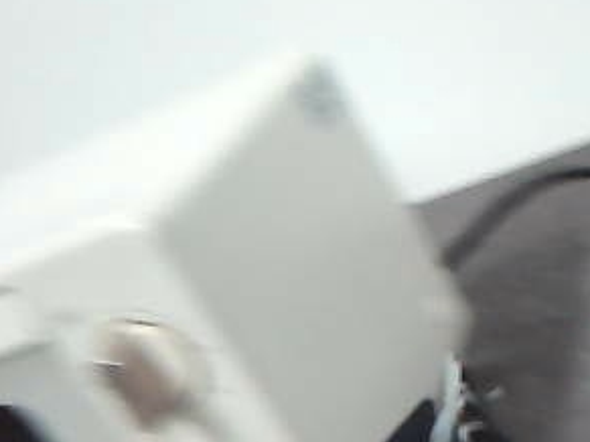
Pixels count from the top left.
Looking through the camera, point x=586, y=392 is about 17.6 in away.
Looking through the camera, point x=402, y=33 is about 30.3 in away.
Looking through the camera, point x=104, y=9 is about 33.4 in away.
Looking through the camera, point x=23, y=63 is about 35.6 in away.
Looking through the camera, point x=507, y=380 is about 19.5 in away.
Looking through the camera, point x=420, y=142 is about 32.1 in away.
